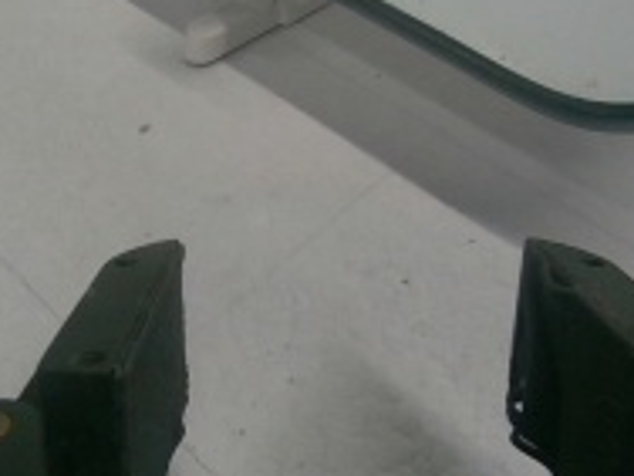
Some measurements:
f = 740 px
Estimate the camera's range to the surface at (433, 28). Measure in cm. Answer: Maybe 14.7 centimetres.
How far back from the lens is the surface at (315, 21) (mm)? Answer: Close to 201 millimetres.
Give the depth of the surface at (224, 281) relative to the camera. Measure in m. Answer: 0.146 metres, roughly.
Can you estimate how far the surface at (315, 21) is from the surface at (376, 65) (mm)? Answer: Around 24 millimetres, point to point.
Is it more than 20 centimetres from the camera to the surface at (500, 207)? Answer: no
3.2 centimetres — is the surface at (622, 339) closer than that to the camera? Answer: no
